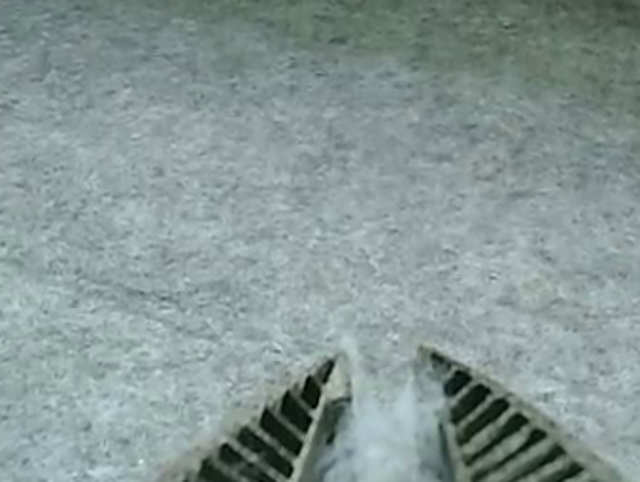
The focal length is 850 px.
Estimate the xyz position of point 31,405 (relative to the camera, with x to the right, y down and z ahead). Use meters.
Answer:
(-0.074, 0.042, 0.229)

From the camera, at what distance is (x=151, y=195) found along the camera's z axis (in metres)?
0.280

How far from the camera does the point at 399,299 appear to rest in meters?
0.249

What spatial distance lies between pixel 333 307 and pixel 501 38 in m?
0.151

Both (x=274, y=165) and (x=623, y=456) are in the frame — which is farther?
(x=274, y=165)

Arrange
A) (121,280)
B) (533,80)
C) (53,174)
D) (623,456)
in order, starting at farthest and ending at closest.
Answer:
(533,80) → (53,174) → (121,280) → (623,456)

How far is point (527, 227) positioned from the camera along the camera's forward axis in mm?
267

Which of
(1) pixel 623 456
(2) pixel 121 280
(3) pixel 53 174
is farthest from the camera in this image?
(3) pixel 53 174

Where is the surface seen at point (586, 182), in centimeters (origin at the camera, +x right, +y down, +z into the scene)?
(9.0, -2.0, 28.1)

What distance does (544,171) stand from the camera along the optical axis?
285mm

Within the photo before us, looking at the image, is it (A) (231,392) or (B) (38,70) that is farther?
(B) (38,70)

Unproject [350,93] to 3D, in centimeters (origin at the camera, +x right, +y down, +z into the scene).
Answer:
(1.1, -5.4, 31.5)

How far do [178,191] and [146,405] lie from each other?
0.079m

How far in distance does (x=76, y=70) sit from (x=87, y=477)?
167mm

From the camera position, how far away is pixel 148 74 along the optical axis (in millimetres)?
324

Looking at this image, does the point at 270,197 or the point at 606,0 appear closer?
the point at 270,197

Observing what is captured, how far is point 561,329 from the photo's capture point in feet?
0.789

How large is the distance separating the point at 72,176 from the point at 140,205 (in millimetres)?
27

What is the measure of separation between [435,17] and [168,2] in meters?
0.109

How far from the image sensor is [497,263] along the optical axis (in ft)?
0.844

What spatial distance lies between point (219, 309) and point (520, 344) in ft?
0.284

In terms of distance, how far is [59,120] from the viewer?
30.6cm

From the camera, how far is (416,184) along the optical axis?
282mm
